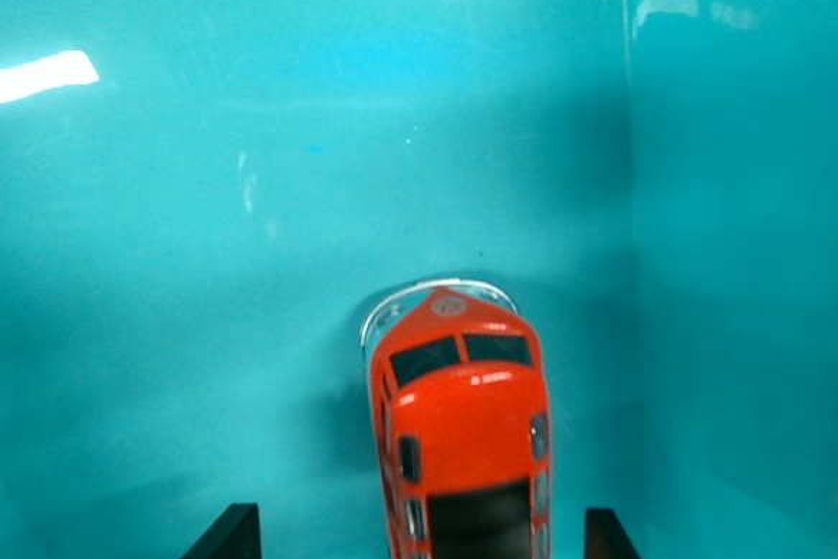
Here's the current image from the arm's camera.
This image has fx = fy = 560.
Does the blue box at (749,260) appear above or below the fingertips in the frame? above
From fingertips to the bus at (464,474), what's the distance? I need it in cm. 3.9 centimetres
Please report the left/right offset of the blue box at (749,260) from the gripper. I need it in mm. 86 millimetres right
